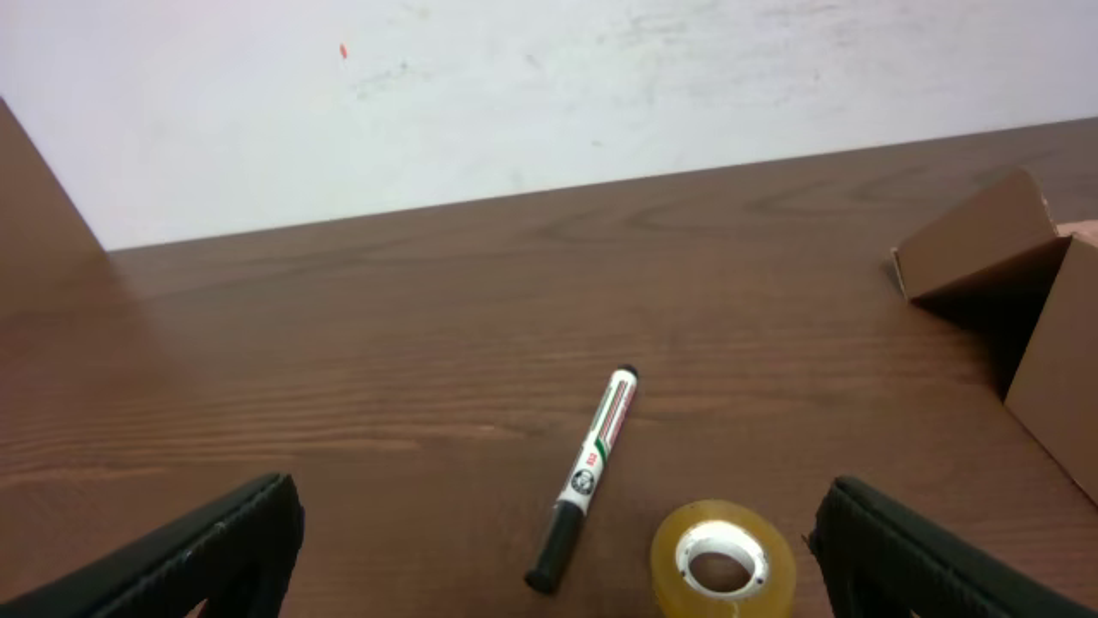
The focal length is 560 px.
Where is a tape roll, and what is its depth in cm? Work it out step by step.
Position in the image: (711, 526)
Edge pixels: (651, 558), (793, 558)
Size in the image = 793 - 651 = 142 px
Physical size ~ 5.5 cm
Depth = focal length * physical size / size in the image = 560 * 5.5 / 142 = 21.7 cm
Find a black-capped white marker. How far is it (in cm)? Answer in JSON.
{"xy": [573, 500], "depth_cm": 26.0}
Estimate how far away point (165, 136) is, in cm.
57.5
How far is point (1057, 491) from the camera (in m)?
0.243
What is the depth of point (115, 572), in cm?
6.1
